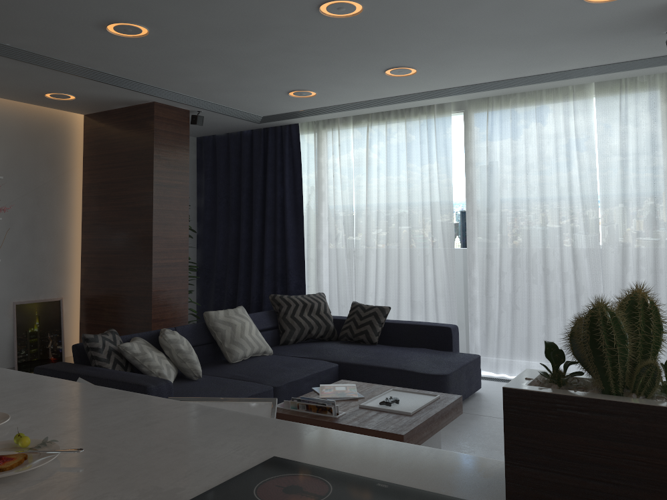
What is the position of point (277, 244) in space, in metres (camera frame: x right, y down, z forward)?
(-0.64, -0.07, 6.70)

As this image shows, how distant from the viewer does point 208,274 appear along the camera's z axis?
23.9 feet

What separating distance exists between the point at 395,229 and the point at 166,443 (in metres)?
4.79

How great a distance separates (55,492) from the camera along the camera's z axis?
115cm

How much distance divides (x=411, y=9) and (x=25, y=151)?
411cm

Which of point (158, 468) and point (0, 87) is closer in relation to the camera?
point (158, 468)

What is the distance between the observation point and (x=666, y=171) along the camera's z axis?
4727 millimetres

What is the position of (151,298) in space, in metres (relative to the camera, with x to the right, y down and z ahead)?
(-1.66, 0.44, 5.44)

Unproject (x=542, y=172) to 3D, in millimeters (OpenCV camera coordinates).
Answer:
(1840, -686, 5166)

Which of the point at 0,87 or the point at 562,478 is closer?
the point at 562,478

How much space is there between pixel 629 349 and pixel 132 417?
124 cm

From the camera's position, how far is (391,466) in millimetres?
1266

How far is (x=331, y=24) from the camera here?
351cm

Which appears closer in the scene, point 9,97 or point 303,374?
point 303,374

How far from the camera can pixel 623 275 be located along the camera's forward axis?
4855 mm

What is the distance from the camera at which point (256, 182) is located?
6.81 meters

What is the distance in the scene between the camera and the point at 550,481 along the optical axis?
41.2 inches

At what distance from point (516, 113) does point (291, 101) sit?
6.80 ft

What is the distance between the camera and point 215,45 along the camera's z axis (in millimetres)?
3872

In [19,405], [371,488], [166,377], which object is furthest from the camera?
[166,377]

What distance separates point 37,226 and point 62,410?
4.56 m

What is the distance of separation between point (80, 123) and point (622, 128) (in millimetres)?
5185

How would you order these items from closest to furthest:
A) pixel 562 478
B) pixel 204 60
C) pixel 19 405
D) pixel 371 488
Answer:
pixel 562 478, pixel 371 488, pixel 19 405, pixel 204 60
